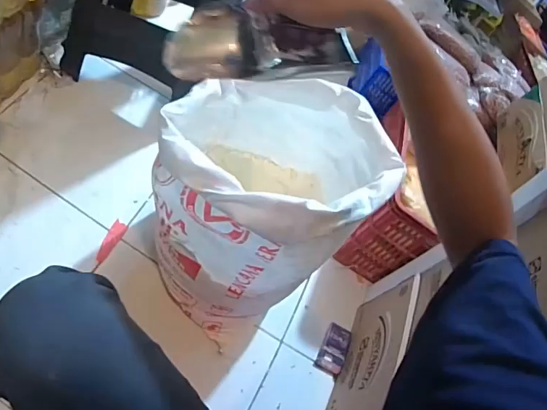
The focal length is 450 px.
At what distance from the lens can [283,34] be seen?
0.405 metres

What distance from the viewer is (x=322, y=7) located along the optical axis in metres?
0.344

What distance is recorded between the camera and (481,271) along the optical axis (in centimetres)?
32.2

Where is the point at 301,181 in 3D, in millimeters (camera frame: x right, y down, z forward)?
(55, -47, 876)

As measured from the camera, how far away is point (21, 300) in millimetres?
284

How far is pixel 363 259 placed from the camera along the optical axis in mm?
1049

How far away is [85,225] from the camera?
834 millimetres

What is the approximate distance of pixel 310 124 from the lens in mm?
808

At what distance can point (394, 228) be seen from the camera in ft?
3.132

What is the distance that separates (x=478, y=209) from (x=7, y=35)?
0.868 metres

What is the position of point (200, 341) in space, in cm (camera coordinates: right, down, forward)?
(-13.1, 25.9, 80.9)

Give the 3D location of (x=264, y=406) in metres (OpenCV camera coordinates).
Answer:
(-0.002, 0.398, 0.818)

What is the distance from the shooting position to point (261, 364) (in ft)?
2.836
